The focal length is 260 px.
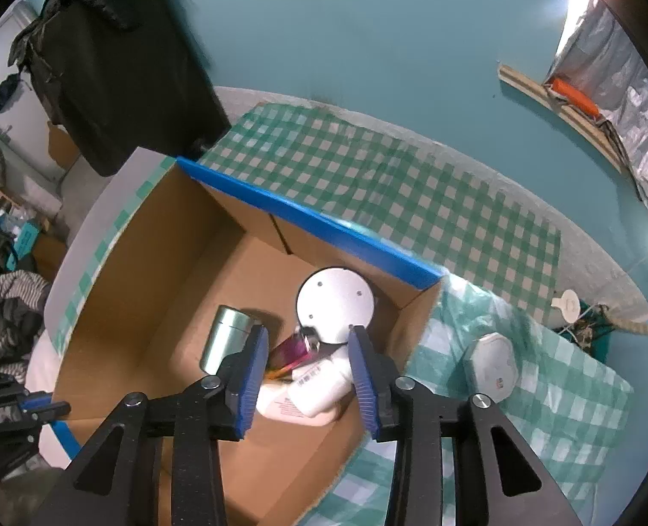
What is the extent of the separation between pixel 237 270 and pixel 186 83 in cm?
98.4

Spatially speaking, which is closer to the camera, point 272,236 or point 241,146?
point 272,236

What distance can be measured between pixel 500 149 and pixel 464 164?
0.423ft

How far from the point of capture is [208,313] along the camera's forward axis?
0.841 ft

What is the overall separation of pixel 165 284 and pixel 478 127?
0.742 m

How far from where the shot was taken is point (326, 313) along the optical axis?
193 mm

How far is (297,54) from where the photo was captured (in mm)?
602

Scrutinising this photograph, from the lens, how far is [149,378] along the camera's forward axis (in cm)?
23.4

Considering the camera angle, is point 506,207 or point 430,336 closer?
point 430,336

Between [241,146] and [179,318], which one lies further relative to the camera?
[241,146]

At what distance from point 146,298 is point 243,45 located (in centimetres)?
86.7

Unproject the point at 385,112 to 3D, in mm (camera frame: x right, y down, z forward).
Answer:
(188, -444, 677)

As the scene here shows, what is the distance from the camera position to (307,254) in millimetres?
236

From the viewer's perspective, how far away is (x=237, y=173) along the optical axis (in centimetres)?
76.1

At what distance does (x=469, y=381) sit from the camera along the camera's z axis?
0.205m

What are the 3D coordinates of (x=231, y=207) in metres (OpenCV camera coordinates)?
(-0.084, -0.051, 0.227)

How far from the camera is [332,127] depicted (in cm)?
76.9
